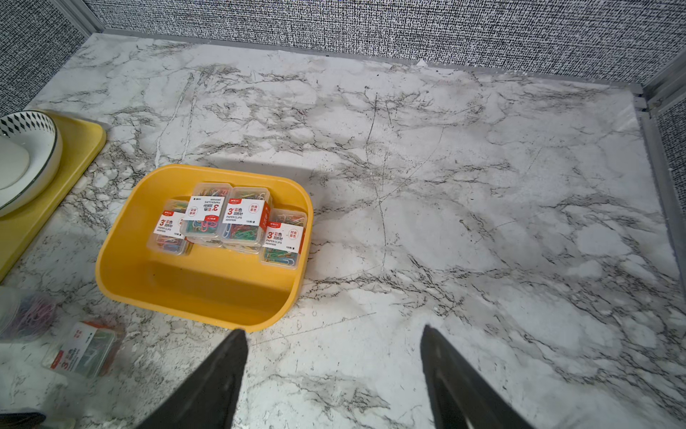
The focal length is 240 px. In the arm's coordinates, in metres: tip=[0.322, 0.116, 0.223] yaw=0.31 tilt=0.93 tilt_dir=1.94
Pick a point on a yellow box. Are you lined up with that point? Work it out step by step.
Yellow box: pixel (215, 286)
Spot straight below the gripper: (349, 340)
Offset right in the picture: about -0.176 m
Offset up in the picture: about 0.058 m
Picture right, in the arm's axes = (cos(yaw), sin(yaw)) = (cos(0.31), sin(0.31)) = (0.952, 0.305)
Picture up, in the arm's axes = (-sin(yaw), cos(yaw)) = (-0.305, 0.952)
Move = offset right * picture right + offset up * picture up = -0.176 * (0.952, 0.305) + 0.058 * (-0.305, 0.952) = (-0.185, 0.002) m
New position = tip + move = (0.322, 0.116) + (-0.185, 0.002) = (0.137, 0.118) m
Distance to move = sqrt((-0.185)^2 + 0.002^2) = 0.185 m
Lined up (within 0.02 m)? 0.185 >= 0.02, so no
